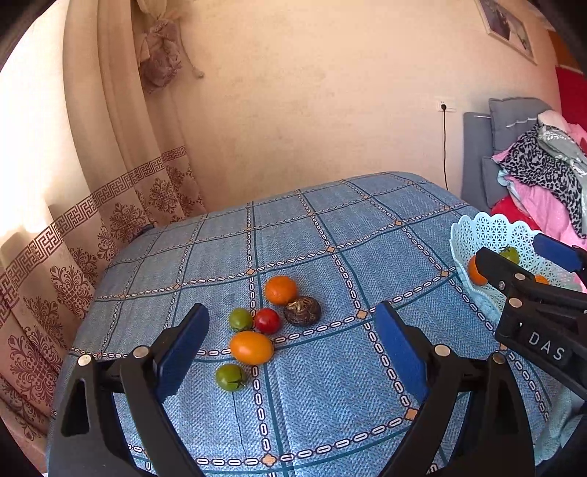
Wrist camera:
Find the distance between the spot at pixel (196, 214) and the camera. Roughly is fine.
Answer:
About 115 centimetres
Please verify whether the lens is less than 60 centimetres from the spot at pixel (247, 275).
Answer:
Yes
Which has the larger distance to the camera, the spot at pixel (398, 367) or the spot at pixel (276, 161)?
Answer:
The spot at pixel (276, 161)
